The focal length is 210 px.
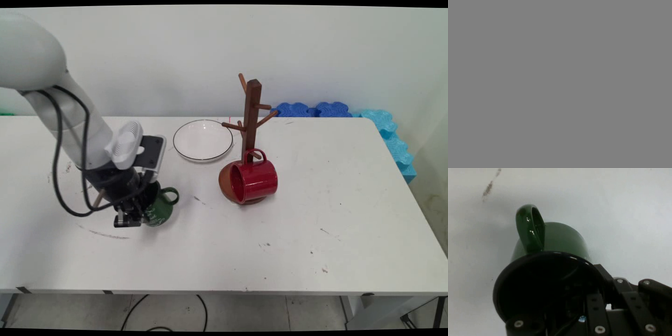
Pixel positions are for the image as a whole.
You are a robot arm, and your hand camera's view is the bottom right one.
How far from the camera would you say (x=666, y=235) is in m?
0.27

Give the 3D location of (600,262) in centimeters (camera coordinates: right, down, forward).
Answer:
(5.3, 1.4, 27.8)

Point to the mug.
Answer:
(560, 240)

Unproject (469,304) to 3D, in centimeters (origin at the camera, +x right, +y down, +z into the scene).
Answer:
(-12.5, 7.2, 29.3)

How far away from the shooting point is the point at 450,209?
271 millimetres

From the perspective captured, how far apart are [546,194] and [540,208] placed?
1.9 centimetres

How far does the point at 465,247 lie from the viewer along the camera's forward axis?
0.28 metres

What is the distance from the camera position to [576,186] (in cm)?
26.2

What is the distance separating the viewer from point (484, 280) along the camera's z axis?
0.29 meters

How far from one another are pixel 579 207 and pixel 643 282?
0.474 ft

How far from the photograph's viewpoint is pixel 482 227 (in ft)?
0.90

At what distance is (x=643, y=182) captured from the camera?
260 millimetres

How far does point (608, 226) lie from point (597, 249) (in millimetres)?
32

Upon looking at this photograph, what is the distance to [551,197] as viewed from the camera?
0.870 ft

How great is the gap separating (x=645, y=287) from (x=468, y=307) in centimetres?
24.3
